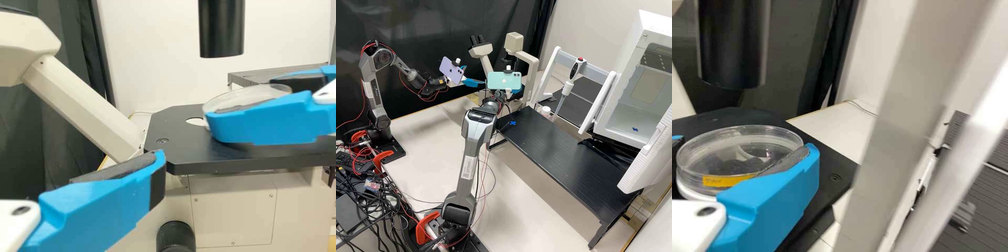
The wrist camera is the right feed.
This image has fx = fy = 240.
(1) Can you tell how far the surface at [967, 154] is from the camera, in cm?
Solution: 17.0 cm
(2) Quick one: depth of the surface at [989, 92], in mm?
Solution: 167 mm
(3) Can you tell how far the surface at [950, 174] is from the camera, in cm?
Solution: 17.5 cm
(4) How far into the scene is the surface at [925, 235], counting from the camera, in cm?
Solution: 18.4 cm
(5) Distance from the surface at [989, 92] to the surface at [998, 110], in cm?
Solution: 1.3 cm
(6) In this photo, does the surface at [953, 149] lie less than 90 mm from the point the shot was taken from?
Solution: No
